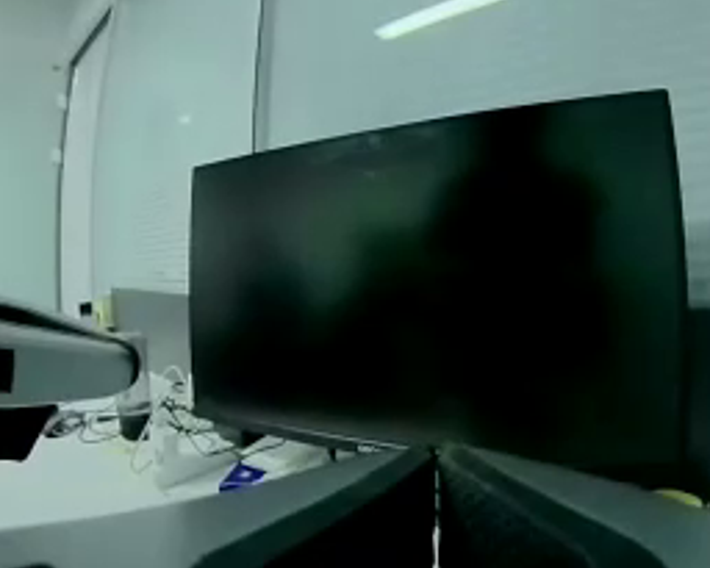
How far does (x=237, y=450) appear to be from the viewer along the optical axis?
0.630m

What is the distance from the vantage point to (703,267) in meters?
0.384

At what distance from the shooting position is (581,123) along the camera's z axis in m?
0.340

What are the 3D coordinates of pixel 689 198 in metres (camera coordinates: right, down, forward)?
(0.390, -0.098, 0.389)

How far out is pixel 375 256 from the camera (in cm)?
45.6

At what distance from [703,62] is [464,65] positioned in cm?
33.0

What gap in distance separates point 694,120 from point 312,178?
0.472 metres

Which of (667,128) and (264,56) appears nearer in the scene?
(667,128)

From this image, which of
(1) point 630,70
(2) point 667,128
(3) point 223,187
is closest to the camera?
(2) point 667,128

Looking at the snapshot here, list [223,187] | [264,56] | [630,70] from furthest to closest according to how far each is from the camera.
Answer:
1. [264,56]
2. [223,187]
3. [630,70]

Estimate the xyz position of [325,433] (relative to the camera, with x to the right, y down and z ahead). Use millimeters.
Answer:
(-38, 178, 495)

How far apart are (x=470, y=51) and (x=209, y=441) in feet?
2.382

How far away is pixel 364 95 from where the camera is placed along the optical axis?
675 millimetres

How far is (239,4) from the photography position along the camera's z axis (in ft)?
2.942

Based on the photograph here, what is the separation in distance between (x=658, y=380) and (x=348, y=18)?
751mm

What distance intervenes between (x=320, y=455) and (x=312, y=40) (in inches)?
29.01

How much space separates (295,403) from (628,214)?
1.408 feet

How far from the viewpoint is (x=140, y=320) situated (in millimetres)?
1135

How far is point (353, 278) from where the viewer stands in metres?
0.471

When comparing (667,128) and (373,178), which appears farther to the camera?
(373,178)

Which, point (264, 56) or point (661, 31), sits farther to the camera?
point (264, 56)

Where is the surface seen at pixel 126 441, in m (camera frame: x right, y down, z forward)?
(-0.435, 0.296, 0.751)

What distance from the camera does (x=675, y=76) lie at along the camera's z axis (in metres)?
0.374
